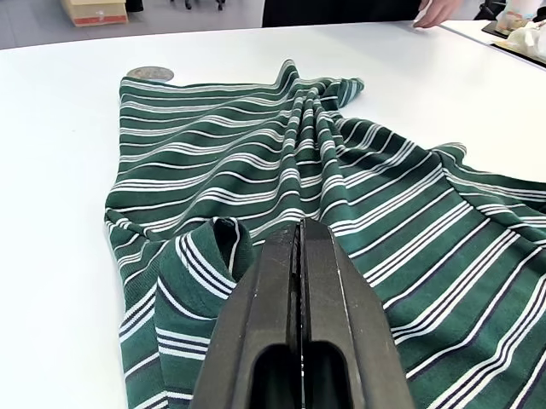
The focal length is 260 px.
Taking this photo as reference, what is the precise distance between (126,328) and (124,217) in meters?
0.08

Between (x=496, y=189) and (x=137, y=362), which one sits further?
(x=496, y=189)

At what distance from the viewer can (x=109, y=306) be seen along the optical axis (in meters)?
0.14

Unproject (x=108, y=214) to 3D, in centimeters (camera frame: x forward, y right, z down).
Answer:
(17.1, -11.4, -0.3)

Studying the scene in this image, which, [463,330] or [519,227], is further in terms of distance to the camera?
[519,227]

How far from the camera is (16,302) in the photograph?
137 mm

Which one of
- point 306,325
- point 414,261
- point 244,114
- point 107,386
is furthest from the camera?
point 244,114

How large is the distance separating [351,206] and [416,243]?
5.1cm

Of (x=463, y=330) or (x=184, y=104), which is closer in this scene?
(x=463, y=330)

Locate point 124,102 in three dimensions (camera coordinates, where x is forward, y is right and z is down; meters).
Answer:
(0.259, -0.158, -0.117)

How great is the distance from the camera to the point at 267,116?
277 mm

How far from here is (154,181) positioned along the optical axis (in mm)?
194

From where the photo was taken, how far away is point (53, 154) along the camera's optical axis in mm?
214

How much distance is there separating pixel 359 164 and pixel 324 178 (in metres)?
0.05

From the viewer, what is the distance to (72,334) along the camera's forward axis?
0.13 m

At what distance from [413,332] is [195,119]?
25.3 centimetres

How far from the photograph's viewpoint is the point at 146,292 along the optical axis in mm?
133

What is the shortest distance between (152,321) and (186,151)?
14.5 centimetres

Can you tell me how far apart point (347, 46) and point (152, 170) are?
421mm

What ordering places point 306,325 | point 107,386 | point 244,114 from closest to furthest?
point 306,325 → point 107,386 → point 244,114

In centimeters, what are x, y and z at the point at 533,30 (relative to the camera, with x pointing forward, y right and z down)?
(51.5, 52.6, -39.4)

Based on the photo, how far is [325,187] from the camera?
0.20 meters

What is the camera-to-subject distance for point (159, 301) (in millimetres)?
118
